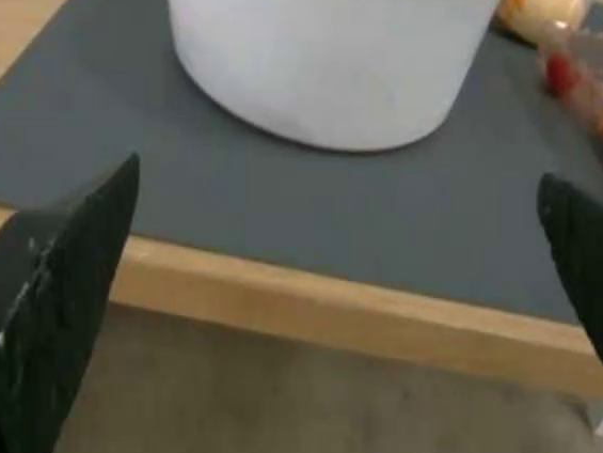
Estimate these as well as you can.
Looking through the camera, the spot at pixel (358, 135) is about 26.6 centimeters away.
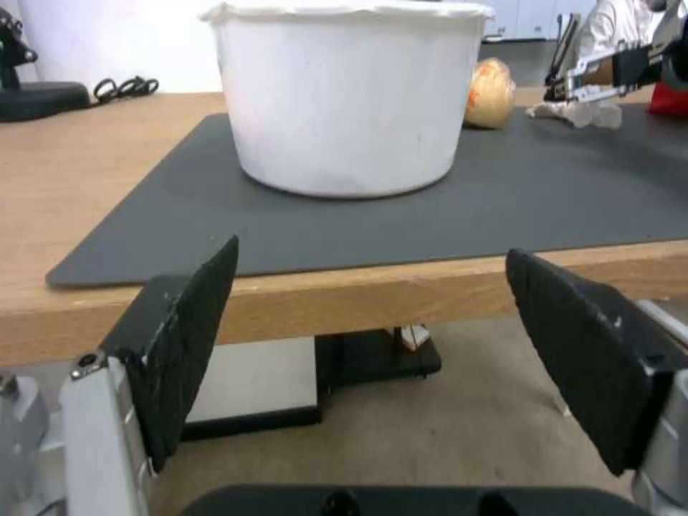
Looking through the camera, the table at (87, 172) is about 29.2 centimeters away.
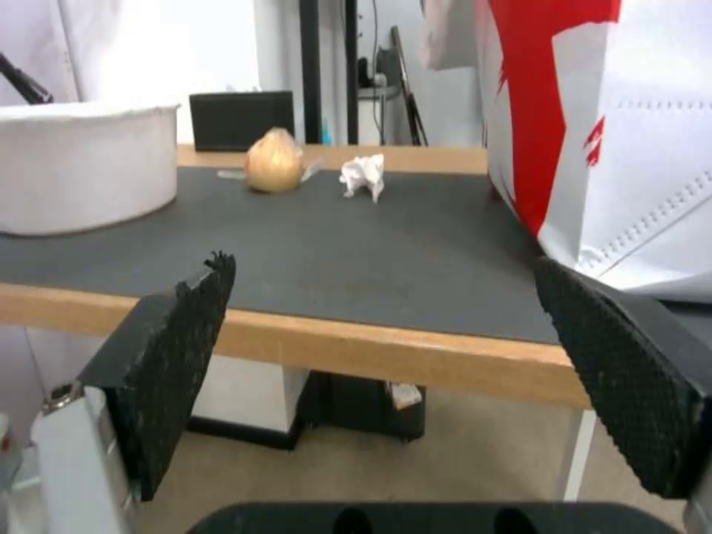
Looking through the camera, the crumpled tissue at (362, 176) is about 48.0 centimeters away.
